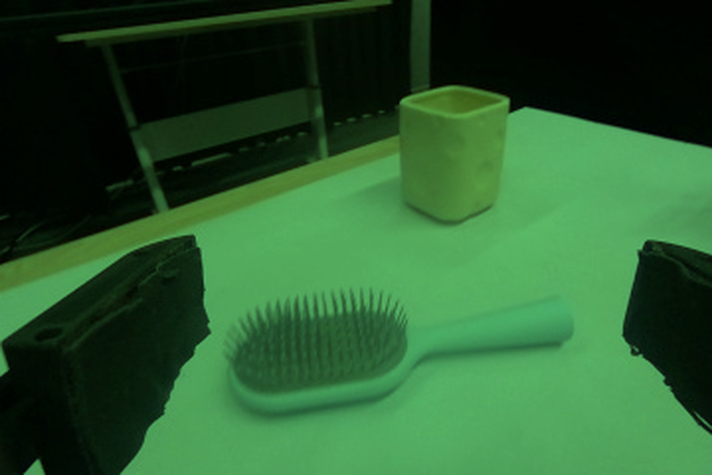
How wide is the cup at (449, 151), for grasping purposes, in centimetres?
10.0

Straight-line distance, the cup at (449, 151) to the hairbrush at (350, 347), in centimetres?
20.5

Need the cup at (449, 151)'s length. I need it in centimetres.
14.3

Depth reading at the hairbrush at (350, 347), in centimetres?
26.4

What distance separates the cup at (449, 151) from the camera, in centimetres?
38.4

